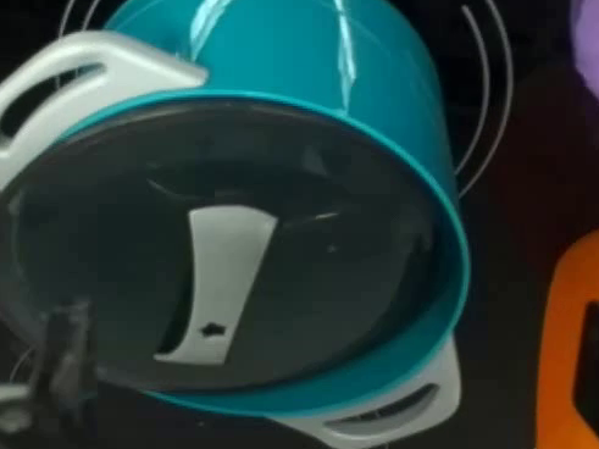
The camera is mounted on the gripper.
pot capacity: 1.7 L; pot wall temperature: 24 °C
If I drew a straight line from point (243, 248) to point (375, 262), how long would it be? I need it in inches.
I get 1.3 in.
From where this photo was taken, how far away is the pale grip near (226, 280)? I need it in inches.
Its depth is about 8.1 in.
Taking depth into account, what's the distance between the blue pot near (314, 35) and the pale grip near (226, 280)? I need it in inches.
I'd say 2.4 in.
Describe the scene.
A teal pot with pale side handles and a dark, shiny lid sits on a black surface marked with curved light lines. An orange object and a bit of something purple show at the right edge. Part of a blurry dark gripper is at the lower left.
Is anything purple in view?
Yes, at the top right.
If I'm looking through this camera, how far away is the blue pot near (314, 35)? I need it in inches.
The blue pot near (314, 35) sits about 8.3 in away.
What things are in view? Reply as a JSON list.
["teal pot", "dark lid with a pale handle", "orange object", "purple object", "dark surface with curved light lines", "part of a gripper"]
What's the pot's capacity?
1.7 L
